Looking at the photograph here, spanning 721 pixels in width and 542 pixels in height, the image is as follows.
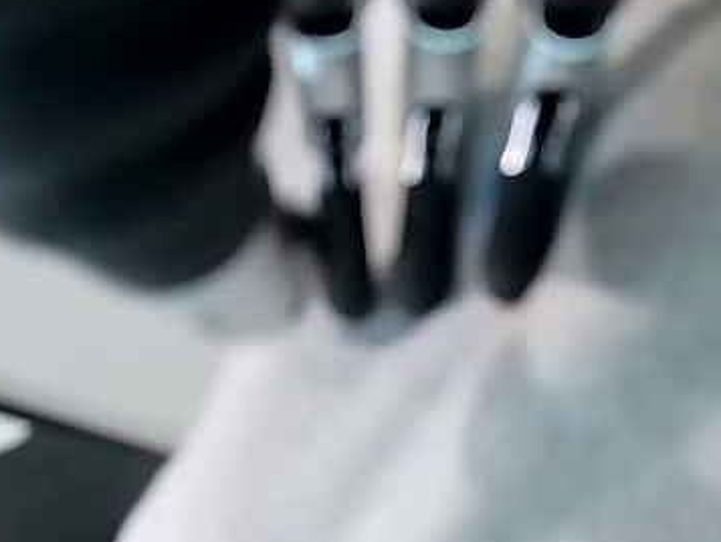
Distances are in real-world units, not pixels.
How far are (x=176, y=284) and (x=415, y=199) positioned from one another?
0.042 metres

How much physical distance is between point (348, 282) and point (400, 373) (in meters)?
0.041

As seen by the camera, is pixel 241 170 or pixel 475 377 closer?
pixel 241 170

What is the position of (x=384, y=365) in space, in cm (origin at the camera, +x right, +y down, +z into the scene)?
(0.6, 2.3, 15.2)

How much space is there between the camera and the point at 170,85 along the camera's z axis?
0.065 m

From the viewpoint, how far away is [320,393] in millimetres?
153

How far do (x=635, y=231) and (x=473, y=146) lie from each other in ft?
0.177

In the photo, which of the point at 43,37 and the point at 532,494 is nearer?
the point at 43,37

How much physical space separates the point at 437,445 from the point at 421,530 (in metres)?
0.018

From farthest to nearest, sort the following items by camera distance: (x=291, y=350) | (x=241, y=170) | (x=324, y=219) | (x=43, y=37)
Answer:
(x=291, y=350) > (x=324, y=219) > (x=241, y=170) > (x=43, y=37)

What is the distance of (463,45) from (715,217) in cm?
7.5

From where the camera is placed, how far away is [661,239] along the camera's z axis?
13.6 cm

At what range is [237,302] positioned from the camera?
100mm

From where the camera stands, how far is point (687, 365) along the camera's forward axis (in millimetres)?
128

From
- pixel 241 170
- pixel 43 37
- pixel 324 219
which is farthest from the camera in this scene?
pixel 324 219

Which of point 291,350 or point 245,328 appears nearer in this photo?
point 245,328

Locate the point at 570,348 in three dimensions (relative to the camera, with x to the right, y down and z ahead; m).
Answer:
(0.047, 0.017, 0.138)

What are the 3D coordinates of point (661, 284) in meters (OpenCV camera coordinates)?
(0.065, 0.003, 0.134)

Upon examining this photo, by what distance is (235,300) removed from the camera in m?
0.099

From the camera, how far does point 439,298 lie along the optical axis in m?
0.120

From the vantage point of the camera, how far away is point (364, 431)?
14.6 cm

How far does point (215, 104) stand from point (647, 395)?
10.5 centimetres

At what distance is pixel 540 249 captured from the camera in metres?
0.110
